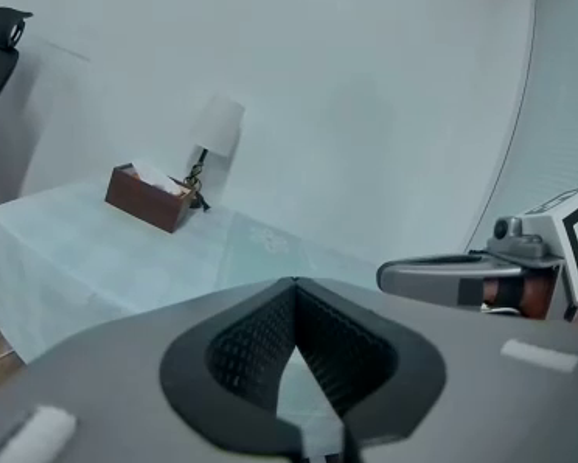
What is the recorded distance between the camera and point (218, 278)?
51.1cm

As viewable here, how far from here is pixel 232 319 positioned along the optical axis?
3.05 inches

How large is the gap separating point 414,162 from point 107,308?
3.543 ft

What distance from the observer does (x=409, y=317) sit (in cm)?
7.3

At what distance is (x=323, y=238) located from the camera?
0.98m

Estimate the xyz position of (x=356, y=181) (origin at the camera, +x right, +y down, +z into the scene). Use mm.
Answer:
(273, -197, 905)

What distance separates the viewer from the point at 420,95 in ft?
2.58

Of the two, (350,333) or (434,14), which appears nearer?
(350,333)

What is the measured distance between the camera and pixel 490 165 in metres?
0.87

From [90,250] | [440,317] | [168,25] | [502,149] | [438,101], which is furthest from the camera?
[438,101]

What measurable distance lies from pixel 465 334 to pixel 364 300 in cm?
3.7

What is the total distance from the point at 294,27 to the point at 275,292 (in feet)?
3.14

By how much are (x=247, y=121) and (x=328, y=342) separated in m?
0.84

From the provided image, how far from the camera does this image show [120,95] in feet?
2.29

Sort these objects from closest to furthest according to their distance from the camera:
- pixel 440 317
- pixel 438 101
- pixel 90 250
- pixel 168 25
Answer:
pixel 440 317 < pixel 90 250 < pixel 168 25 < pixel 438 101

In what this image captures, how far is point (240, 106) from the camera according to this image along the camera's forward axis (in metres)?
0.65

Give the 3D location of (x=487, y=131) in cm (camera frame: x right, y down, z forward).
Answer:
(92.5, -41.2, 80.9)

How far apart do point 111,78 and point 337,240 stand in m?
1.15

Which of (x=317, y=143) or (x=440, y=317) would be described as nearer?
(x=440, y=317)

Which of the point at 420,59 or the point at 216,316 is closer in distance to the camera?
the point at 216,316

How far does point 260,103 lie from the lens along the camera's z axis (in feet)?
2.50

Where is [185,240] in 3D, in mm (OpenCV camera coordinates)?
(-258, 29, 576)

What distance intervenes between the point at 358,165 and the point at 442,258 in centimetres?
75.8
